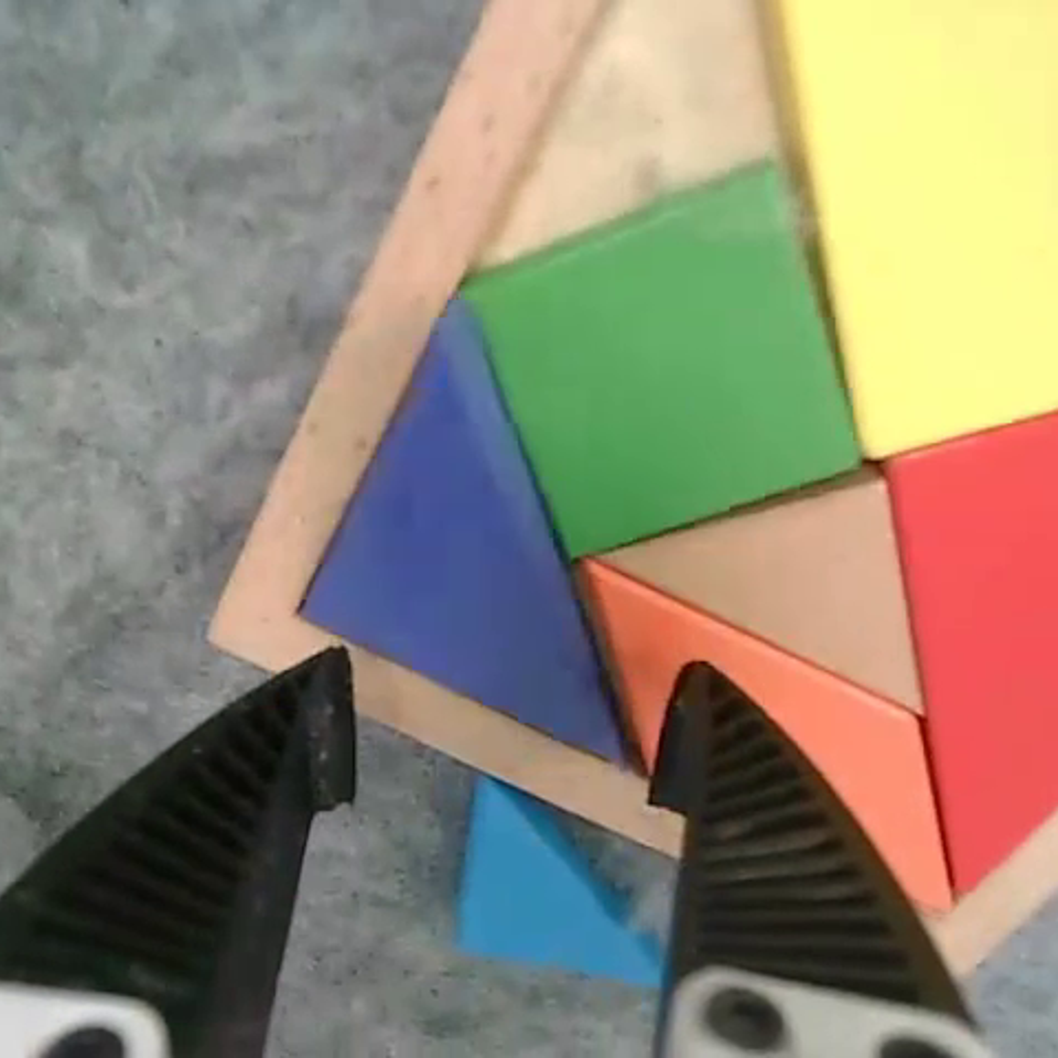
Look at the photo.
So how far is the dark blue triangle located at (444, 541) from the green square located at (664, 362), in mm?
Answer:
36 mm
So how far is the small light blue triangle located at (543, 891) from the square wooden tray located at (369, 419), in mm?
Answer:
82 mm
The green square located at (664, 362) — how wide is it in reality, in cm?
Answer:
3.7 cm
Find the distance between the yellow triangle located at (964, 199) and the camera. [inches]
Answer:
4.2 in
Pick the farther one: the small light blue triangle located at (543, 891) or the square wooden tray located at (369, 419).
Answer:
the small light blue triangle
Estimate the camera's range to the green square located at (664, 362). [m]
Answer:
0.117 m
